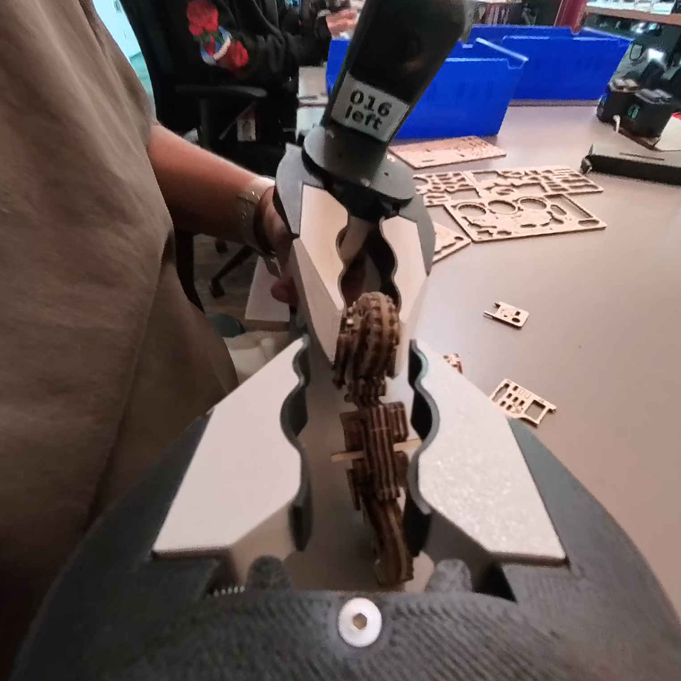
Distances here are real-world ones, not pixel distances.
Measure how far the spot at pixel x=346, y=199 and the spot at pixel x=307, y=51 are from each other. A rough figure will do.
111 cm.
Measure how far the spot at pixel x=359, y=458 and the spot at pixel x=390, y=224 are from each other. A rough figure will do.
13 cm.
Measure how far the spot at pixel x=308, y=312 and the spot at pixel x=276, y=345 are from each other. A rough figure will do.
24 cm.
Give me the range from the camera to the spot at pixel x=308, y=312. A rough figure will do.
17 cm.
What's the distance to the spot at pixel x=276, y=345 from the camera position? A rough figure will do.
40 cm.
